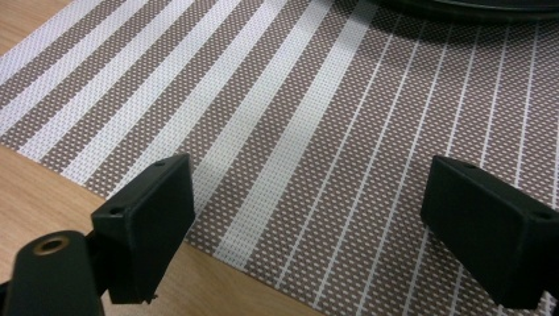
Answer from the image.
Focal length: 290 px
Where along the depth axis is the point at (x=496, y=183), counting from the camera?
0.069 m
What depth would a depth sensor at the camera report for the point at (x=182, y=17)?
0.148 m
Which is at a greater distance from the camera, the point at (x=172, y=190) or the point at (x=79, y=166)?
the point at (x=79, y=166)
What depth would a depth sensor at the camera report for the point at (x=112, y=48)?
0.139 m
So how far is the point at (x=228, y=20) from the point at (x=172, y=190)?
0.106 m
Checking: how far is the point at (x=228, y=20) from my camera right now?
0.147 m
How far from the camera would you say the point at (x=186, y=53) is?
0.137 m
